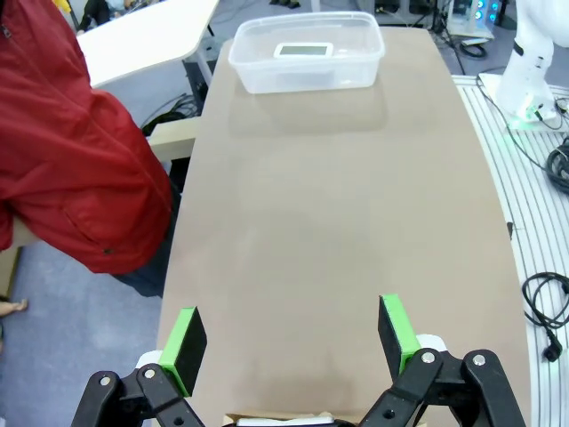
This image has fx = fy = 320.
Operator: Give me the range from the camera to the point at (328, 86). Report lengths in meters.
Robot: It's 0.671m away.
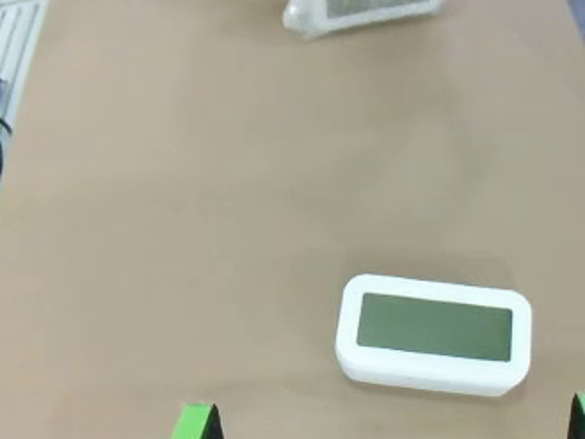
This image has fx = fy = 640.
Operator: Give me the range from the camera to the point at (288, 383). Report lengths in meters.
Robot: It's 0.477m away.
